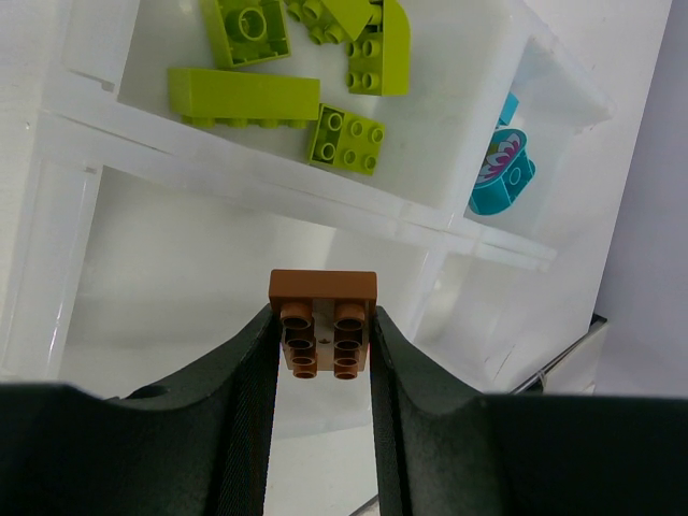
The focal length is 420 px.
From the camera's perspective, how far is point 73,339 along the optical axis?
20.4cm

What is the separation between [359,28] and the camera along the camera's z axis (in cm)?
20.5

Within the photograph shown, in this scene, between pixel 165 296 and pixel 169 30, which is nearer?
pixel 169 30

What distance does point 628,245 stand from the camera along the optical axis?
60.6cm

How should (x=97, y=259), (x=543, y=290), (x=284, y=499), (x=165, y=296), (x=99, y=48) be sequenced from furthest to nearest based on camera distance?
(x=543, y=290) → (x=284, y=499) → (x=165, y=296) → (x=97, y=259) → (x=99, y=48)

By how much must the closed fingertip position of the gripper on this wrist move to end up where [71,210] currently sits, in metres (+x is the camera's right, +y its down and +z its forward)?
(-0.093, -0.036, 0.002)

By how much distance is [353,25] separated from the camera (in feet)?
0.663

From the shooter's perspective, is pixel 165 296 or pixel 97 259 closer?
pixel 97 259

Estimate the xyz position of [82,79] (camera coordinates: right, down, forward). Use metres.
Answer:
(-0.088, -0.061, 0.140)

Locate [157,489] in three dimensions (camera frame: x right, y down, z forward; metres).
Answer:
(-0.024, 0.030, 0.055)

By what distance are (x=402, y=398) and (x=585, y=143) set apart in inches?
18.69

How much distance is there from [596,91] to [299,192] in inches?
9.19

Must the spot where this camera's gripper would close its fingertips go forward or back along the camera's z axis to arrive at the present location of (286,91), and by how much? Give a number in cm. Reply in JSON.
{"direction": "forward", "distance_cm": 4.4}

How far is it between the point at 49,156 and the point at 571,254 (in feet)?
1.770

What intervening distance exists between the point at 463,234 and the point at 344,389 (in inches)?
4.48

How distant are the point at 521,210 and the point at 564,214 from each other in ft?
0.538

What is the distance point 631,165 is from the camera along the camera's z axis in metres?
0.566

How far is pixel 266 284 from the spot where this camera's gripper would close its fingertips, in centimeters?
12.1

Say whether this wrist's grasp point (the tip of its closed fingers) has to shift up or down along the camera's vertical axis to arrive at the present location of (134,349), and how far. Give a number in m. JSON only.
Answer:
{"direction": "down", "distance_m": 0.031}

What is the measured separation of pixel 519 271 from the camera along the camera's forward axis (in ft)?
1.179

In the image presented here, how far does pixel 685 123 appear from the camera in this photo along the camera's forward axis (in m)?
0.505

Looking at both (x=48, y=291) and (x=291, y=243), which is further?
(x=291, y=243)

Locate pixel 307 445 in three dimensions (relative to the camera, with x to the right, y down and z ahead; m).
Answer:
(-0.028, 0.152, 0.344)

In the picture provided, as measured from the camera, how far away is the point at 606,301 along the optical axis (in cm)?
66.6

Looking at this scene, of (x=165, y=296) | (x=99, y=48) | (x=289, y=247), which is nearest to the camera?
(x=99, y=48)

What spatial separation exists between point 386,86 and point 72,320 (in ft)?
0.653

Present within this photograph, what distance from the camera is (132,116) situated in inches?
5.41
